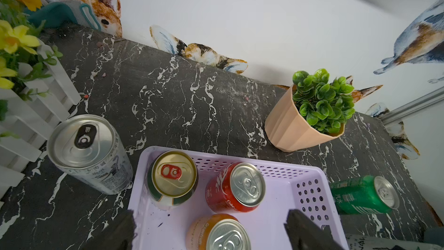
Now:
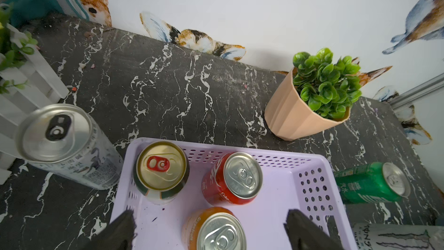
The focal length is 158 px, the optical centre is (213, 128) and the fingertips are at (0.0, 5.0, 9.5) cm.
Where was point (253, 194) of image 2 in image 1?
[257, 203]
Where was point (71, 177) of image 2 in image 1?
[90, 182]
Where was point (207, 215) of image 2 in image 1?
[215, 221]
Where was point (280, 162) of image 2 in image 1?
[279, 173]
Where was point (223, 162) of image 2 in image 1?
[229, 171]
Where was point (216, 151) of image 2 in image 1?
[221, 160]
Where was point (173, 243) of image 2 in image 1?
[177, 248]
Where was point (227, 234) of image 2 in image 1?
[233, 239]
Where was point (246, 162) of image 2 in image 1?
[250, 172]
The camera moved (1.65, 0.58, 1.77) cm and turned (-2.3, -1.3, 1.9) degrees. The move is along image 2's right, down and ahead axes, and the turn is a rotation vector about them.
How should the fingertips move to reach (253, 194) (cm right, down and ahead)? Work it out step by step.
Same point in image 1: (257, 203)
Lens distortion: small
Corrected for the turn = (257, 203) rotated by (2.3, 1.3, -1.9) degrees = (262, 194)
Disparity in x = 262 - 253 = 9 px, too small to triangulate
Depth ~ 19.7 cm
Right of the camera ~ 5.0 cm
Down from the camera ~ 7.7 cm
From the fingertips = (right, down, depth) - fingertips = (5.0, 7.7, 19.7) - (0.0, 5.0, 9.5) = (5.0, 2.7, 10.2) cm
Would the fingertips close on that exact spot? no
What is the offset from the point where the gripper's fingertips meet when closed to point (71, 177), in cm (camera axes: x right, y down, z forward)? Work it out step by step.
Same point in image 1: (90, 182)
Lens distortion: small
Corrected for the turn = (90, 182) rotated by (2.3, 1.3, -1.9) degrees = (99, 178)
Disparity in x = 99 - 71 = 28 px
Pixels from centre = 99 - 213 = -114 px
Depth = (focal length * move right - pixels from centre * move ahead) / disparity = (158 * 1.65 - (-114) * 1.77) / 28 = (260.7 - (-201.78)) / 28 = 462.48 / 28 = 16.5 cm
Right of the camera ~ -14.8 cm
Down from the camera ~ 4.8 cm
From the fingertips = (right, down, depth) - fingertips = (-14.8, 4.8, 16.5) - (0.0, 5.0, 9.5) = (-14.8, -0.2, 7.0) cm
Would the fingertips close on that exact spot? no
